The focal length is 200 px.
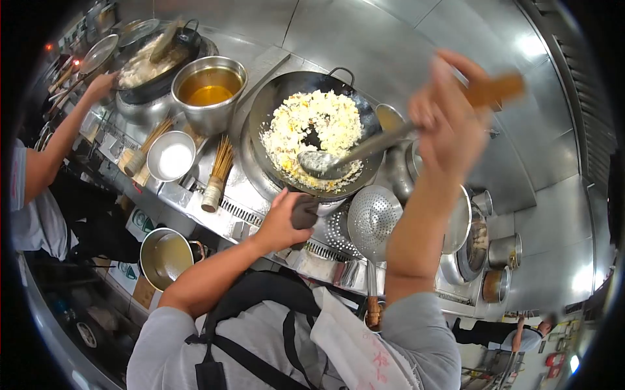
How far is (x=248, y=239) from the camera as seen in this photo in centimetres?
37.7

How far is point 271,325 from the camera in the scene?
24.0 centimetres

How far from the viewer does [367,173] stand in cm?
62.0

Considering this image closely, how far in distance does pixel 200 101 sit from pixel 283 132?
1.048 ft

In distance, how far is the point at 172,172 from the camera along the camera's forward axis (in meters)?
0.52

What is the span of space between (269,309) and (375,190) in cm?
58.5

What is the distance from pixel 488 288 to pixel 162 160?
1.93 meters

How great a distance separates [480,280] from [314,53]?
1.81m

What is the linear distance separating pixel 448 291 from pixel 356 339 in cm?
106.5

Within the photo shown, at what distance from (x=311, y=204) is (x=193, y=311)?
0.32 meters

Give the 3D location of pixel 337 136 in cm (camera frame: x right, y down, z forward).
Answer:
(7.0, -22.4, 68.9)

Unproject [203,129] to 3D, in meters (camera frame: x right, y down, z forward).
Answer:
(-0.398, -0.246, 0.586)

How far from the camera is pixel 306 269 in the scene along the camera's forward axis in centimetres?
61.5

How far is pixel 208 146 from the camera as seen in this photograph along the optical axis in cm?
65.5

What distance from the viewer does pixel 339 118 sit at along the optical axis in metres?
0.69

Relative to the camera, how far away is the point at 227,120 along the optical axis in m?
0.62

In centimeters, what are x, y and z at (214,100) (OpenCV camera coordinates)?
(-34.7, -33.5, 54.9)

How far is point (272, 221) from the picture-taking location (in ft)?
1.26
